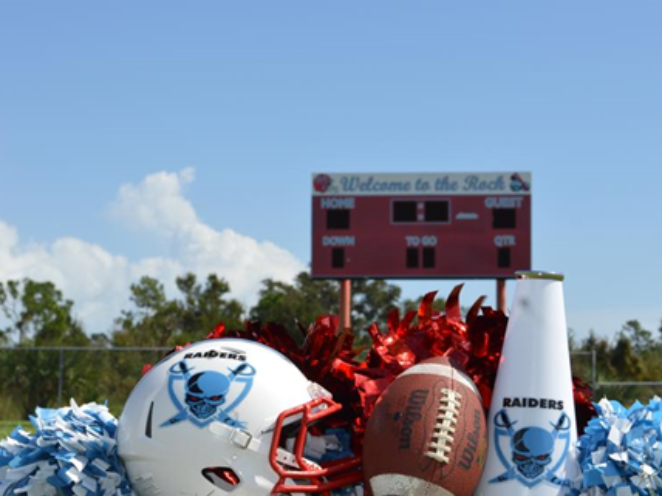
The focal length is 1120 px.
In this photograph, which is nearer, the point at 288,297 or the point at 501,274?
the point at 501,274

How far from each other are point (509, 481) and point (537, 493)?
127 mm

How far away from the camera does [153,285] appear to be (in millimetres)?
31807

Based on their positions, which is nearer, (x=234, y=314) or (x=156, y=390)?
(x=156, y=390)

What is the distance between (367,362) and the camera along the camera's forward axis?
5.24 meters

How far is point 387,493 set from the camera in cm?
453

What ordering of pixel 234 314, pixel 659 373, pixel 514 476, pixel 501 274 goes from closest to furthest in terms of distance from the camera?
1. pixel 514 476
2. pixel 501 274
3. pixel 659 373
4. pixel 234 314

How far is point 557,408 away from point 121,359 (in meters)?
15.3

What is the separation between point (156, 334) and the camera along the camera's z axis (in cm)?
2673

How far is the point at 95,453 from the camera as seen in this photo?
5.01 m

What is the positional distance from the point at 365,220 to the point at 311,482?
13061 millimetres

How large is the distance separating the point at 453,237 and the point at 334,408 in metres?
12.9

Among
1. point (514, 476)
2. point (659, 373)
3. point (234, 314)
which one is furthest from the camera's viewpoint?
point (234, 314)

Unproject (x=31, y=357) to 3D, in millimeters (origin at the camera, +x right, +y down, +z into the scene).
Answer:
(-4934, 1816, 18913)

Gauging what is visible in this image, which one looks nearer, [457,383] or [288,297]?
[457,383]

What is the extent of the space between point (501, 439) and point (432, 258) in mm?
12999

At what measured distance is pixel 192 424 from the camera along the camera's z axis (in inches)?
180

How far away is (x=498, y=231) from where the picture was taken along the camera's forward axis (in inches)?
686

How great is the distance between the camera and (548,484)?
4.58 metres

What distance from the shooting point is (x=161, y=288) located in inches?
1257

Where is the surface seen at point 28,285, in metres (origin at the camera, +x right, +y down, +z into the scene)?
(-7.42, 0.92, 28.19)

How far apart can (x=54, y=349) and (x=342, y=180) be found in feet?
18.1

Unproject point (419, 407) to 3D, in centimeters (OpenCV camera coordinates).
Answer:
(36, 64, 451)
